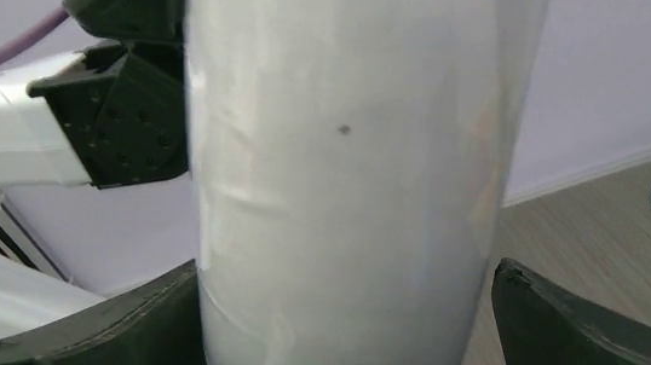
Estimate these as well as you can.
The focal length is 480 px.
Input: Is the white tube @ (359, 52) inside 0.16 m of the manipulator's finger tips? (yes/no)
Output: Yes.
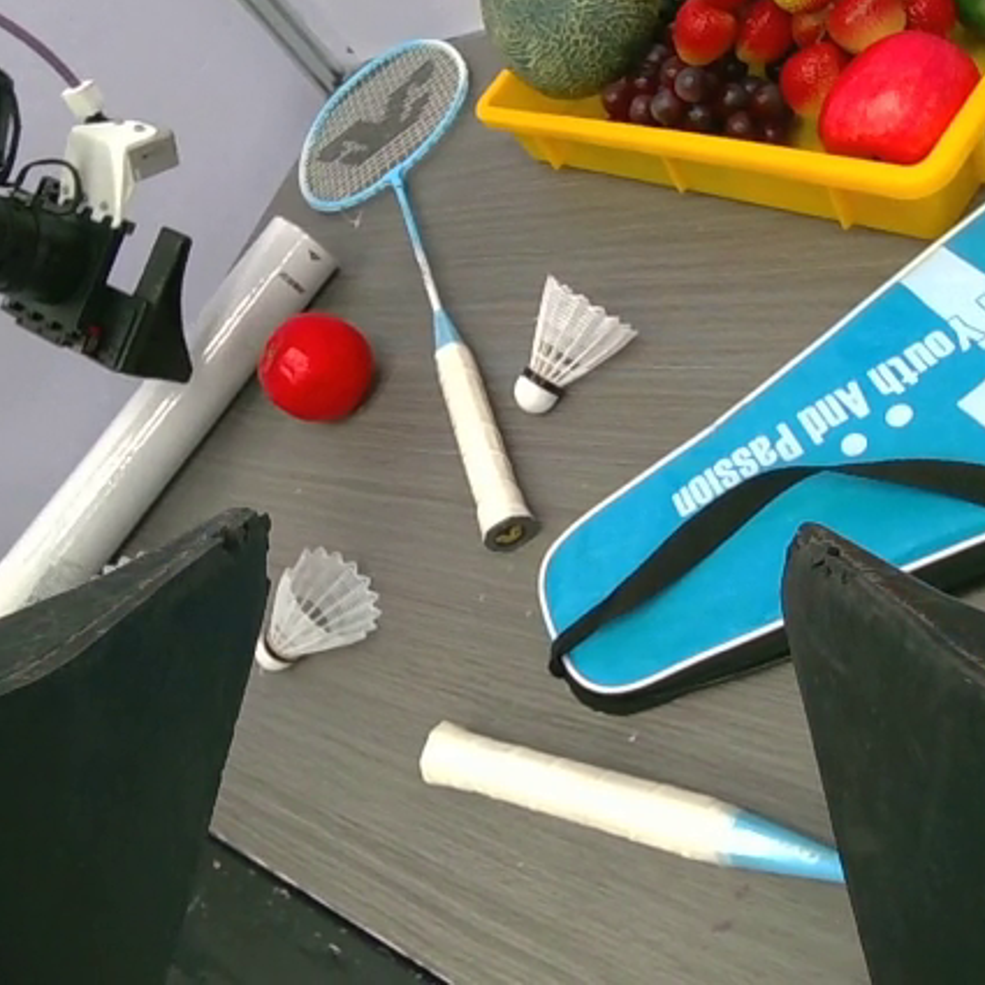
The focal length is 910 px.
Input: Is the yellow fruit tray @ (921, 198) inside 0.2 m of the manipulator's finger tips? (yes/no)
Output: No.
